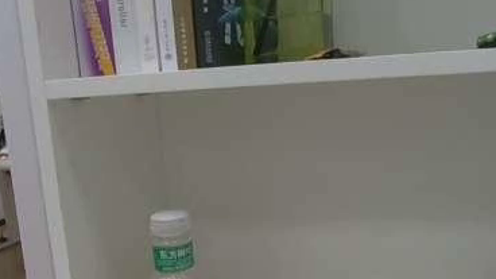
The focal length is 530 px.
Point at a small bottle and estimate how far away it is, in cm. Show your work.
Location: (287, 10)
Opposite edges: (244, 8), (332, 5)
Size in pixels = √((332 - 244)² + (8 - 5)²) = 88 px
Real size ≈ 9.3 cm
Depth = focal length · real size / size in pixels = 530 · 9.3 / 88 = 56.0 cm
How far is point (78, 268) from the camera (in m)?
0.554
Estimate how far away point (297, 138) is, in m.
0.706
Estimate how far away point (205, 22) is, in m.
0.513
